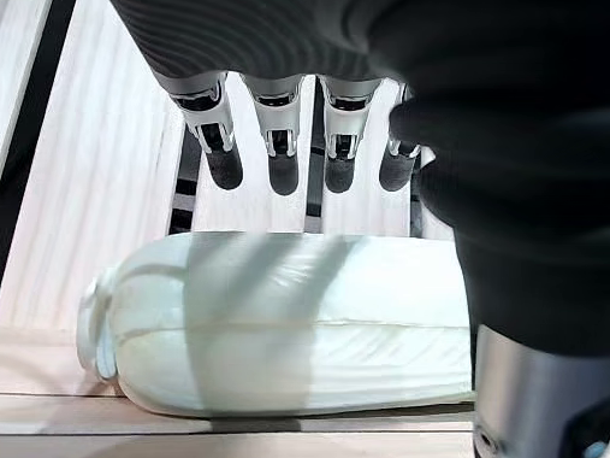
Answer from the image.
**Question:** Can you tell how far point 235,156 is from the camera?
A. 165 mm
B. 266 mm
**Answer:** A

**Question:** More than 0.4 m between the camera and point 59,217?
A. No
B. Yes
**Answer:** A

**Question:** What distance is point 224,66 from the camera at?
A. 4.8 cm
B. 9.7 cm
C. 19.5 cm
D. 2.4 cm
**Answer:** B

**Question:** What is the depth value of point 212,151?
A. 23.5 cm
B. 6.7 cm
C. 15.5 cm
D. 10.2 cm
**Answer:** C

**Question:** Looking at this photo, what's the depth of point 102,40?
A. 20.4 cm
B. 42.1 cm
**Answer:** A

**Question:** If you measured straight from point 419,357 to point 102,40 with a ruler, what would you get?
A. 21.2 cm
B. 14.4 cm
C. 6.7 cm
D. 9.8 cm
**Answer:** A

